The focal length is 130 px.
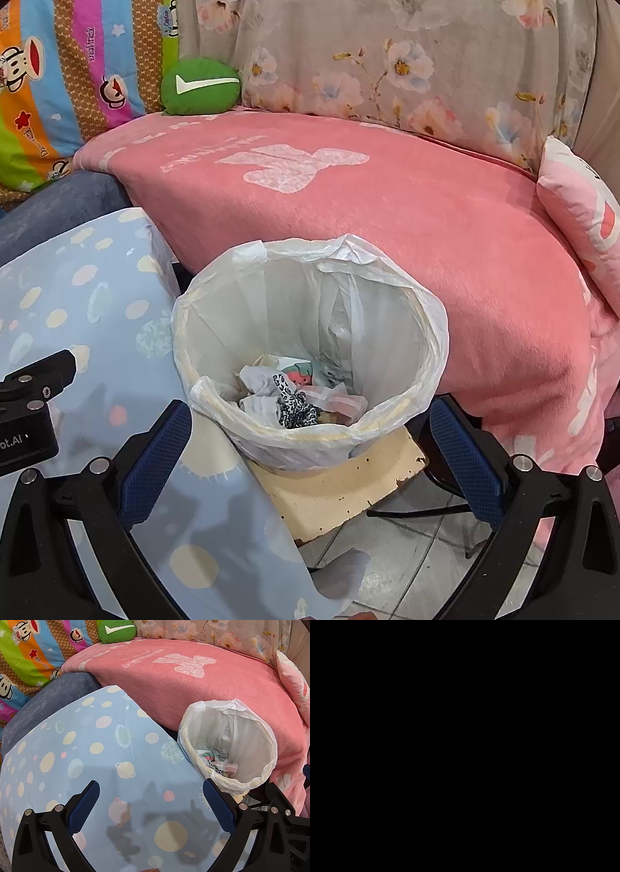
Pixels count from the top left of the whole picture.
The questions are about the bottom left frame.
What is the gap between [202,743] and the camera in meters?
0.437

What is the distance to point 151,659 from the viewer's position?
45.8 centimetres

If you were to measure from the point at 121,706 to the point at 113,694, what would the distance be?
0.085m

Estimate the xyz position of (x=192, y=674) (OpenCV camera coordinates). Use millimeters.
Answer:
(123, -230, 361)

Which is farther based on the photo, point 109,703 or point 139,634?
point 139,634

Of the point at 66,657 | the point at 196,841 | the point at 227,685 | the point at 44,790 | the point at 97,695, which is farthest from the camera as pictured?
the point at 66,657

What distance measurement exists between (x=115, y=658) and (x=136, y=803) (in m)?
0.634

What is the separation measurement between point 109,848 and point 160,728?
0.876 feet

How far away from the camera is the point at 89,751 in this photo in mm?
264

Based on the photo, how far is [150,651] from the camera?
0.544m

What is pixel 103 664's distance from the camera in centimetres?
49.8

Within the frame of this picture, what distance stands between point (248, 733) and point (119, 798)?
375mm

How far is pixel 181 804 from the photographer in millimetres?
195

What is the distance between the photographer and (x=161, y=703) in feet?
1.503

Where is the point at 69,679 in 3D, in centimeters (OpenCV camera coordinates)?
(-51.4, -40.2, 57.9)

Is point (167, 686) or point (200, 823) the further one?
point (167, 686)

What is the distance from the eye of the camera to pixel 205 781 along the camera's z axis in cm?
10.9
